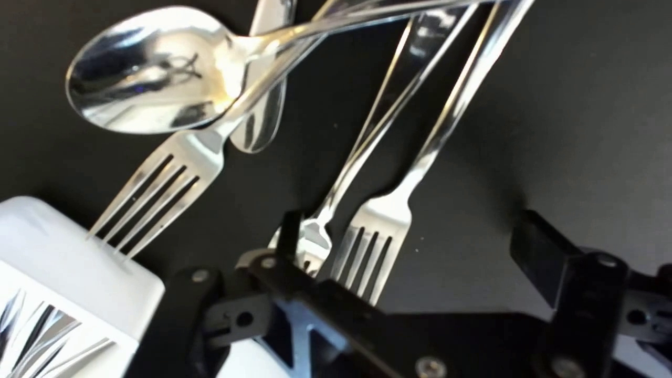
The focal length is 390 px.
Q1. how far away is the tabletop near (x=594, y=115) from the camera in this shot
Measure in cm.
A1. Approximately 13.6 centimeters.

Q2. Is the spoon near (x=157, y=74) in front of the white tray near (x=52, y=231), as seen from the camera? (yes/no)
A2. Yes.

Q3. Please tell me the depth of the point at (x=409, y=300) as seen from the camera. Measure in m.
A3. Approximately 0.193 meters.

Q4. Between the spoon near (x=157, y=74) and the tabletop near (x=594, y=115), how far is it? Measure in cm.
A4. Approximately 15.3 centimeters.

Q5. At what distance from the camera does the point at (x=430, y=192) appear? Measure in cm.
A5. Approximately 15.9 centimeters.

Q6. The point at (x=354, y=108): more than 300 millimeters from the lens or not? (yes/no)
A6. No.

